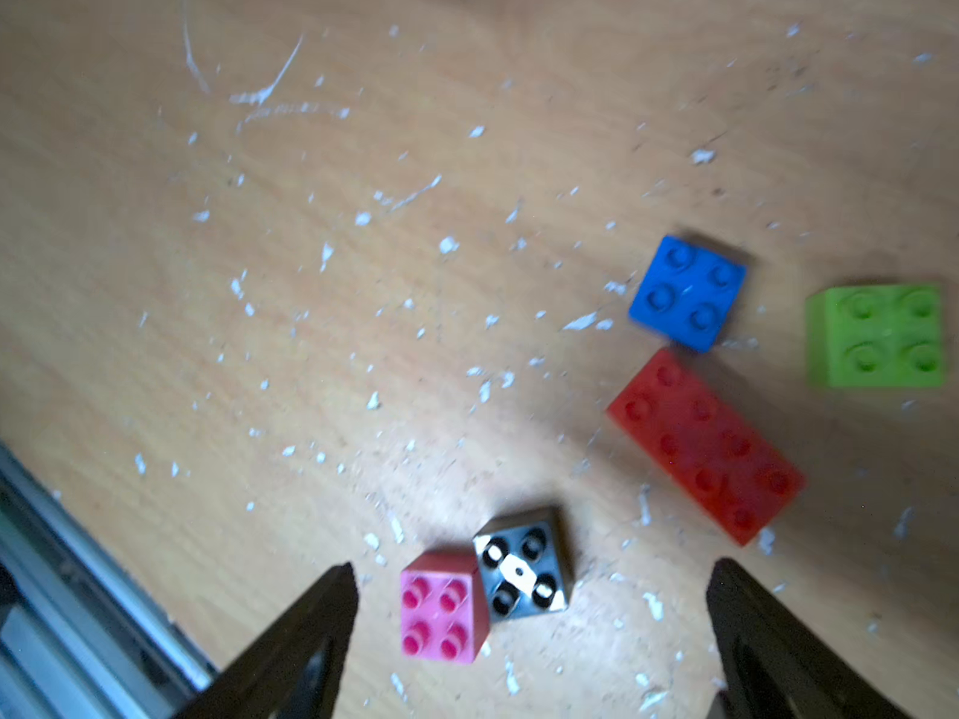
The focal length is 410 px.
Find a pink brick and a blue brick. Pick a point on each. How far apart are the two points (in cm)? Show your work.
Pink brick: pixel (444, 599), depth: about 16.1 cm
Blue brick: pixel (689, 287), depth: about 14.8 cm
Offset in the image plane: about 14.6 cm
Depth offset = 16.1 - 14.8 = 1.3 cm
Total distance = sqrt(offset in the image plane^2 + depth offset^2) = sqrt(14.6^2 + 1.3^2) = 14.7 cm
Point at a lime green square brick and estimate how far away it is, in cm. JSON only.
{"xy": [874, 328], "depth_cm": 13.3}
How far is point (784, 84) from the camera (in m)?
0.165
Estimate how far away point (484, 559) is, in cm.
15.6
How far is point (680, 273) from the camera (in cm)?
14.9
